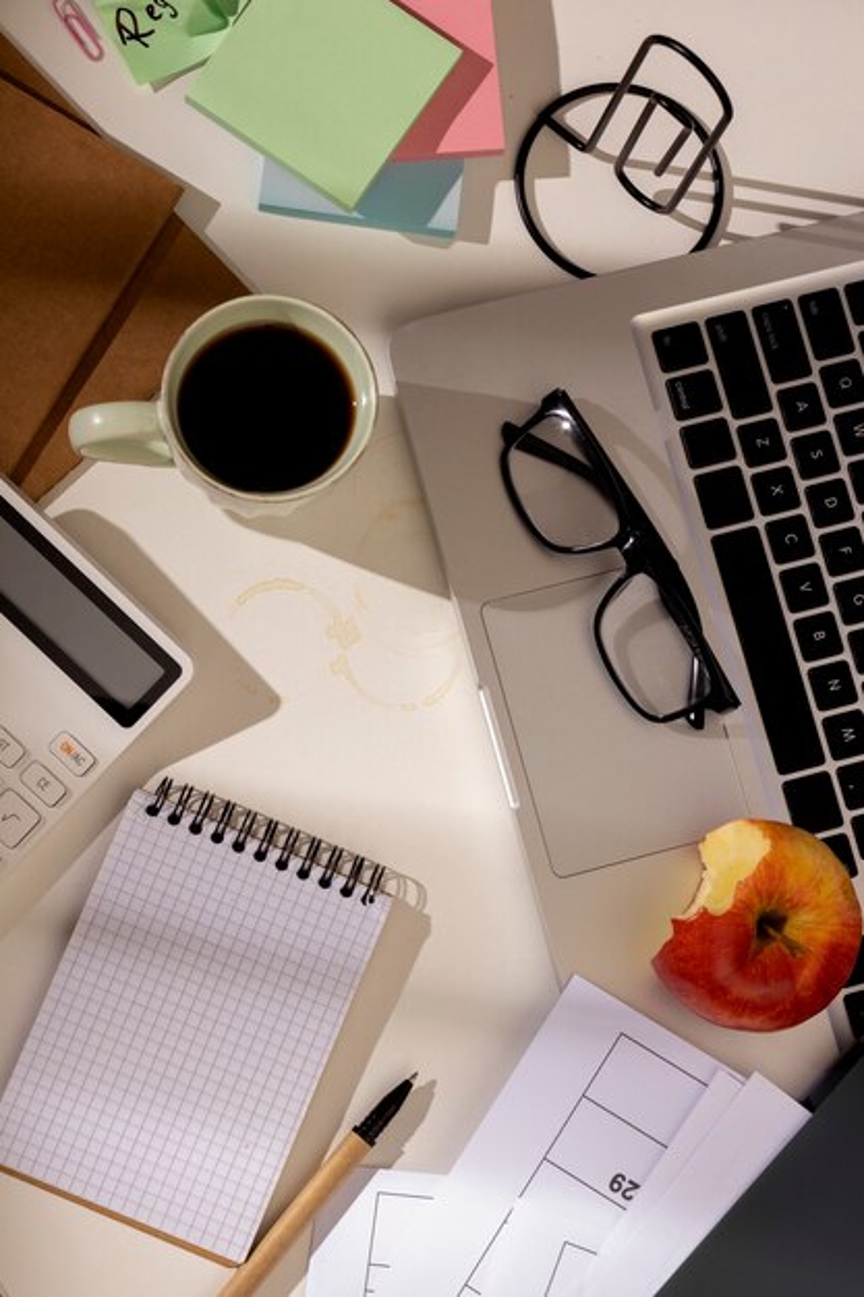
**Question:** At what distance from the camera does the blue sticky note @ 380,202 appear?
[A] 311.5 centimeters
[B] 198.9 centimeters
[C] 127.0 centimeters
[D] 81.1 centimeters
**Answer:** [D]

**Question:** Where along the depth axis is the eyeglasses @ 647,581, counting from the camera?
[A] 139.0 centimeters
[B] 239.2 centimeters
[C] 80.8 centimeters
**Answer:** [C]

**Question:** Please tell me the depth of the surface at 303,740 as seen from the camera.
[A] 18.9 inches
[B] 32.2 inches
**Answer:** [B]

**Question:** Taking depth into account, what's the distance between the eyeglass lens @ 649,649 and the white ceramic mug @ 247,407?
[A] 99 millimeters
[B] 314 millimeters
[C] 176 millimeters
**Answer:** [C]

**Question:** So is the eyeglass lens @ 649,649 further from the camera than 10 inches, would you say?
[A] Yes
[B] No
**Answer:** [A]

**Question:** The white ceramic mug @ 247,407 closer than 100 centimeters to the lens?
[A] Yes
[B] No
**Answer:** [A]

